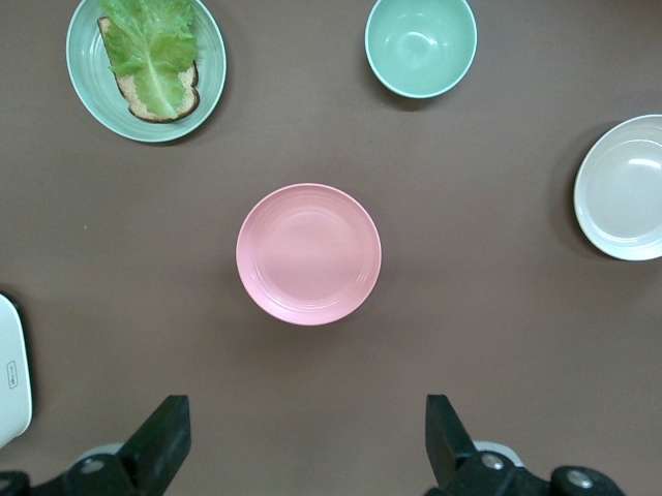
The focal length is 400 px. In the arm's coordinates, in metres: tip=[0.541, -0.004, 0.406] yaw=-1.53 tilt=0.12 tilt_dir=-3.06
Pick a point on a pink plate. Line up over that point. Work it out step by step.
Pink plate: at (308, 248)
Spot straight below the gripper: (325, 237)
Offset right in the picture ~ -0.025 m
Offset up in the picture ~ -0.015 m
Picture right, in the arm's axes = (cos(yaw), sin(yaw)) = (cos(-1.53), sin(-1.53)) = (0.041, -0.999)
Picture up, in the arm's axes = (-sin(yaw), cos(yaw)) = (0.999, 0.041)
Move = offset right * picture right + offset up * picture up = -0.025 * (0.041, -0.999) + (-0.015) * (0.999, 0.041) = (-0.016, 0.024) m
New position = tip + move = (0.541, -0.004) + (-0.016, 0.024) = (0.525, 0.020) m
Distance to move = sqrt((-0.016)**2 + 0.024**2) = 0.029 m
Already lined up (within 0.02 m)? 0.029 >= 0.02, so no
